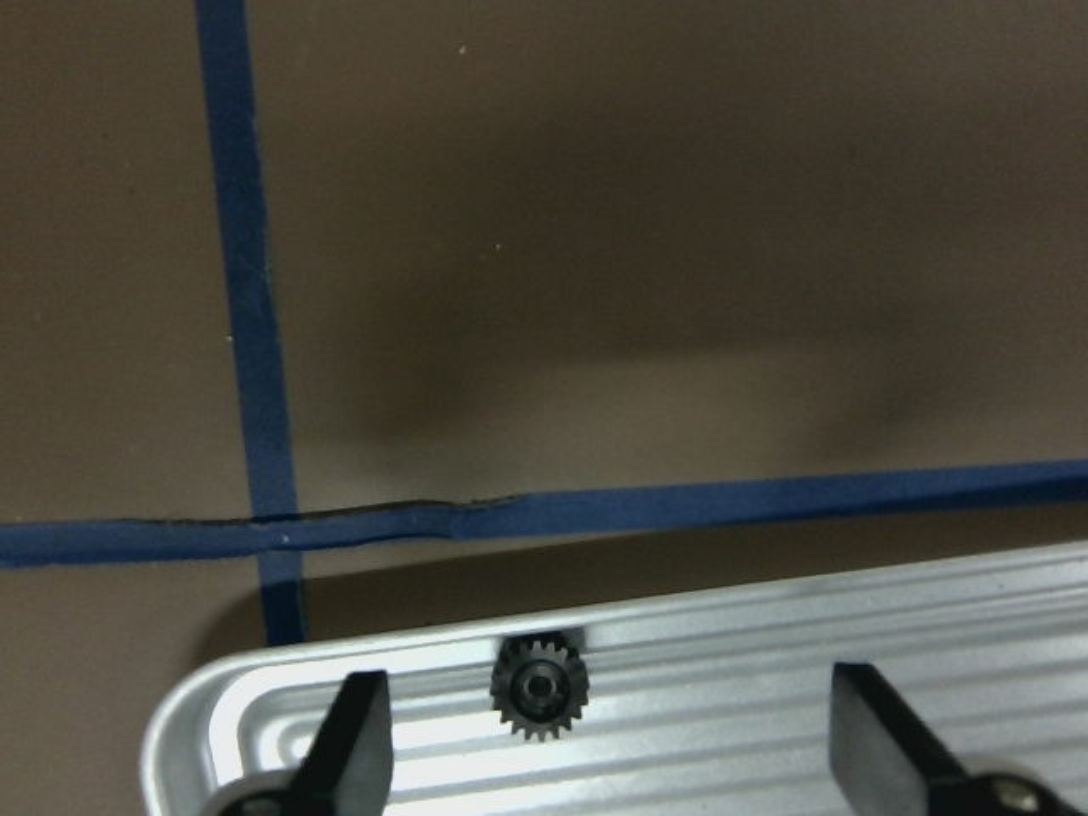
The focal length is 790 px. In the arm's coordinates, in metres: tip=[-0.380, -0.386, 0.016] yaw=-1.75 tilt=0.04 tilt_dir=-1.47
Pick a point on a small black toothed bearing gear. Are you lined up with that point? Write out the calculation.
Small black toothed bearing gear: at (538, 679)
Spot straight below the gripper: (592, 639)
Offset right in the image ~ -0.013 m
Offset up in the image ~ -0.007 m
Image right, in the arm's axes = (cos(yaw), sin(yaw)) = (cos(-1.75), sin(-1.75)) = (-0.178, -0.984)
Image up, in the arm's axes = (-sin(yaw), cos(yaw)) = (0.984, -0.178)
Move = offset right * image right + offset up * image up = -0.013 * (-0.178, -0.984) + (-0.007) * (0.984, -0.178) = (-0.005, 0.014) m
Target = tip + move = (-0.380, -0.386) + (-0.005, 0.014) = (-0.385, -0.372) m
Length of the move = sqrt((-0.005)**2 + 0.014**2) = 0.015 m
Lined up (within 0.02 m)? 0.015 < 0.02, so yes
